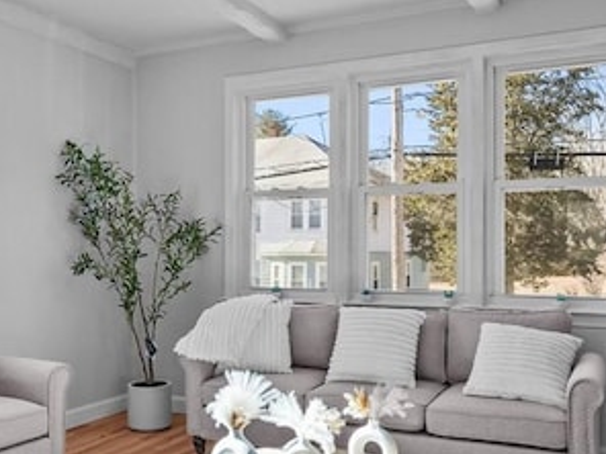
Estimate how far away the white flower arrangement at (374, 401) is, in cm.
257.0
